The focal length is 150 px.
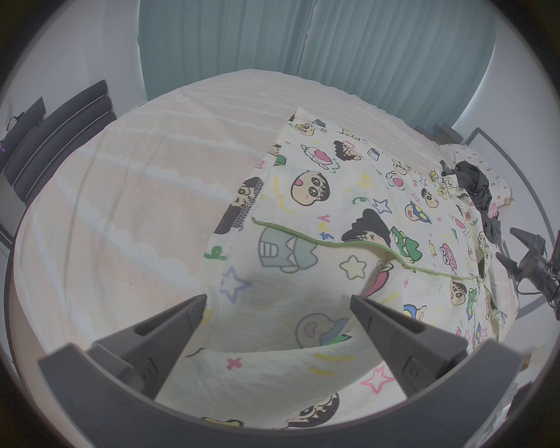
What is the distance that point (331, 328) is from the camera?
0.279 ft

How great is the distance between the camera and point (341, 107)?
42.9 cm

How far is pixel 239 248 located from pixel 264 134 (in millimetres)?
178

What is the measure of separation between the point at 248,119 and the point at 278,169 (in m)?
0.156

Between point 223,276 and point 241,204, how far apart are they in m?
0.060

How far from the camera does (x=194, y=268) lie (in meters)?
0.091

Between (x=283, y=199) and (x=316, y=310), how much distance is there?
0.092 meters

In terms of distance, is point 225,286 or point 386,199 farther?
point 386,199

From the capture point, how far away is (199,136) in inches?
6.93

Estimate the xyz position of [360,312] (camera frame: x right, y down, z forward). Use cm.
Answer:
(5.0, 5.3, 7.7)

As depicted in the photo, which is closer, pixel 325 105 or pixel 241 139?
pixel 241 139

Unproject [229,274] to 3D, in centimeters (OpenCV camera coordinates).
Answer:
(-3.2, 3.3, 9.3)

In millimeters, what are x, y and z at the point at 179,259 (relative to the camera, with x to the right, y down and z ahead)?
(-68, 24, 92)

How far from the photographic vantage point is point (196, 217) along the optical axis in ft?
0.367

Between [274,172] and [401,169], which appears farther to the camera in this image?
[401,169]

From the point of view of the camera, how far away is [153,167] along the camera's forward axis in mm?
133

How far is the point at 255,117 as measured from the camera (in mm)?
235

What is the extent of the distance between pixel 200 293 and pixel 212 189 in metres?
0.089

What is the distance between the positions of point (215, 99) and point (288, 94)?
0.243 meters

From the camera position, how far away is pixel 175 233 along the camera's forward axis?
0.101m

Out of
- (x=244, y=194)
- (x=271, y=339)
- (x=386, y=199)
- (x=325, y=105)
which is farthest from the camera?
(x=325, y=105)

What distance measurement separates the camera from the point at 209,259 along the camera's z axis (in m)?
0.095

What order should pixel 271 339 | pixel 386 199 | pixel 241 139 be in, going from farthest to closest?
1. pixel 241 139
2. pixel 386 199
3. pixel 271 339
